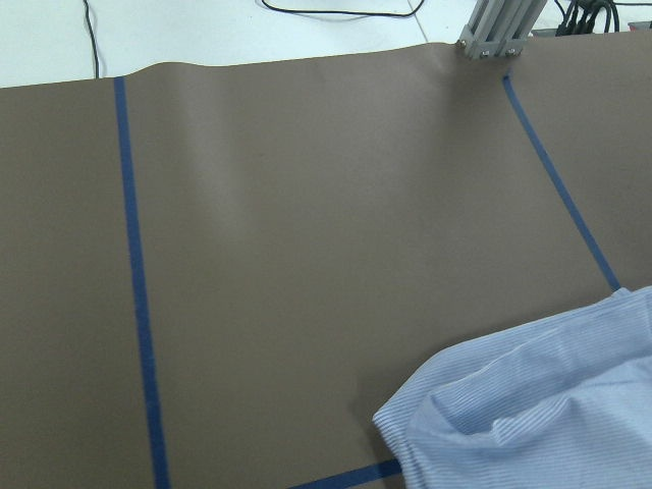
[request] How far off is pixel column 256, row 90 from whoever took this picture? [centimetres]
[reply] 47.7 centimetres
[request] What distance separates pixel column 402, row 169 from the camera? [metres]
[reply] 0.452 metres
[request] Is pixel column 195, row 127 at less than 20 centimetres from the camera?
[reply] No
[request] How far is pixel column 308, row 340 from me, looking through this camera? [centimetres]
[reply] 36.8 centimetres
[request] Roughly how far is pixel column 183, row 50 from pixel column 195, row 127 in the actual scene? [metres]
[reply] 0.249 metres
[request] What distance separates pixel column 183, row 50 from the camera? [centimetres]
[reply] 63.5 centimetres
